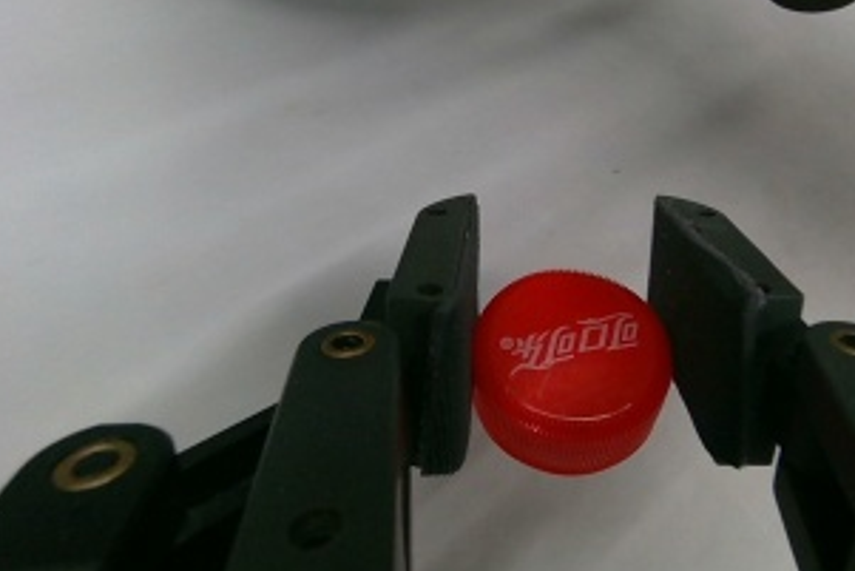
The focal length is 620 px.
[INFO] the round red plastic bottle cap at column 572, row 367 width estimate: 2.9 cm
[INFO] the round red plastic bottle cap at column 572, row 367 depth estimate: 8.8 cm
